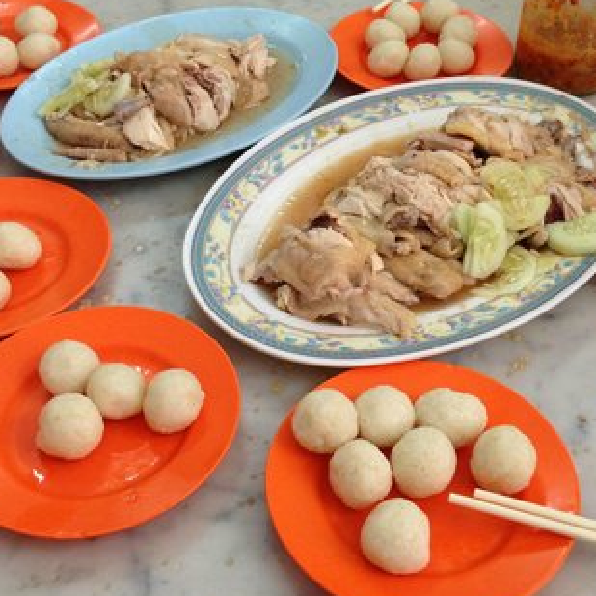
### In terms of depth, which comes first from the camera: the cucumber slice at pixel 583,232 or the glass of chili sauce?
the cucumber slice

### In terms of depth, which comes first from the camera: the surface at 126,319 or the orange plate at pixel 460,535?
the orange plate at pixel 460,535

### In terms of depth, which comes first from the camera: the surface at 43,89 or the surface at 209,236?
the surface at 209,236

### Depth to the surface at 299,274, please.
77.5cm

